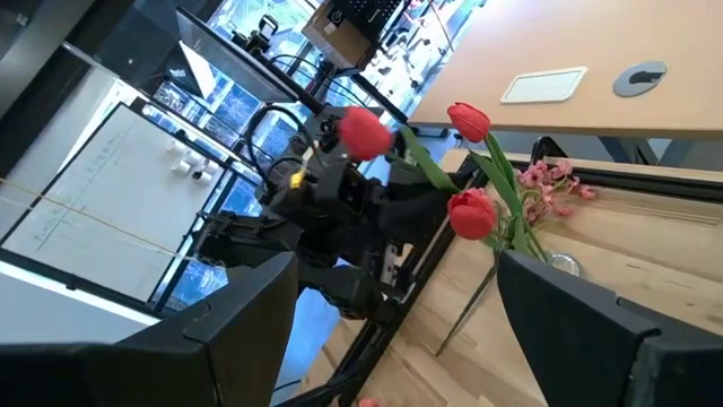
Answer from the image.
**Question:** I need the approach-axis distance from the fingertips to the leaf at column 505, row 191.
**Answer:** Approx. 27.9 cm

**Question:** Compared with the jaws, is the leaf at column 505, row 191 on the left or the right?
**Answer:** Right

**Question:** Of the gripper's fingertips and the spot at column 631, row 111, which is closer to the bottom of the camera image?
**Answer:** The gripper's fingertips

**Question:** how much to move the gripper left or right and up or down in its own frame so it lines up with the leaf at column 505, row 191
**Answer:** 13.6 cm right, then 7.0 cm down

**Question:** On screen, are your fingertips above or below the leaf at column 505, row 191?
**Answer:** Below

